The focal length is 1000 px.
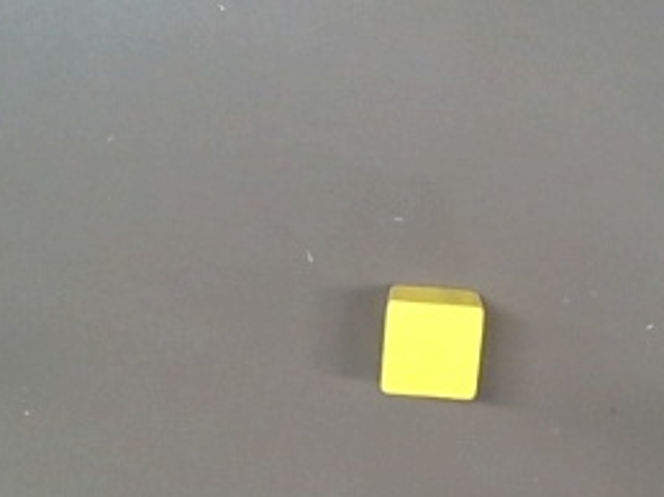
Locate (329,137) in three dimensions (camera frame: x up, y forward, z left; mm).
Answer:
(60, 544, 1)

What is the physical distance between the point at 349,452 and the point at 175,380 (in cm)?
10.8

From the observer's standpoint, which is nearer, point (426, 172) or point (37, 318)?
point (426, 172)

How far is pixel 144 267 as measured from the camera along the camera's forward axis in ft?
1.858

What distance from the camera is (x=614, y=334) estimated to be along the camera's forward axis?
1.770 ft

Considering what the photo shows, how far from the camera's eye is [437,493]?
0.564 metres

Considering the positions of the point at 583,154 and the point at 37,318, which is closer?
the point at 583,154

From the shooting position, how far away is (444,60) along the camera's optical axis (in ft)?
1.739

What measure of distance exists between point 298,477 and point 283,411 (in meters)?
0.041

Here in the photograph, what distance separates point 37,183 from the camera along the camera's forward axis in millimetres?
567

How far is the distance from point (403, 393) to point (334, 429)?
45mm

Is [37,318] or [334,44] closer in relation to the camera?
[334,44]

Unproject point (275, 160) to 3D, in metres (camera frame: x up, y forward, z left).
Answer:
(0.048, 0.549, 0.030)

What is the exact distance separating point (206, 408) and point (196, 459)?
0.105 feet

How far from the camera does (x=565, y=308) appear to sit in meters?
0.541

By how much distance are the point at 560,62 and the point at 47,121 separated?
28.2 centimetres

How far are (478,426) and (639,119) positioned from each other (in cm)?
19.1

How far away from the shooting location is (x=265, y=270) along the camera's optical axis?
1.832ft

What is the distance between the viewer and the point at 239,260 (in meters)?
0.559

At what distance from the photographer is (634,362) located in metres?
0.540

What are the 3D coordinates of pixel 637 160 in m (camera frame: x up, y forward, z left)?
(0.047, 0.525, -0.163)
